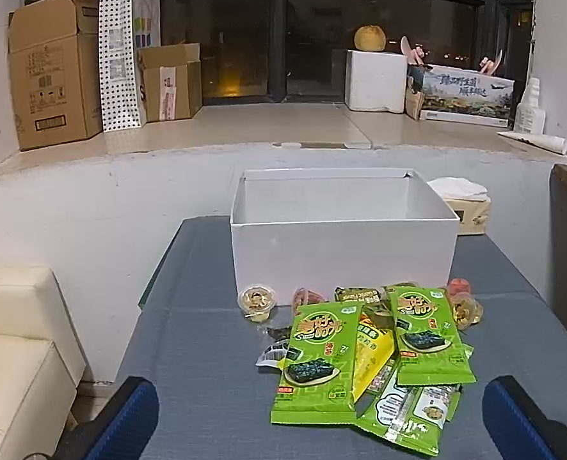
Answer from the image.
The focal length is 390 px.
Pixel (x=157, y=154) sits 0.76 metres from the camera.
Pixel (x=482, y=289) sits 0.53 metres from the camera.
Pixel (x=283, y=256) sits 0.48 metres from the camera.
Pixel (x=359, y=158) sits 0.77 metres from the camera.
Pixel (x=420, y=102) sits 0.99 metres from the camera.
